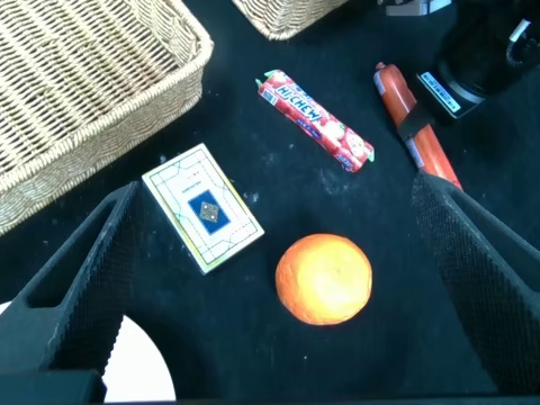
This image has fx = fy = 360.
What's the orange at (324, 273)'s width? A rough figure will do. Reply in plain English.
The true width of the orange at (324, 273) is 0.07 meters.
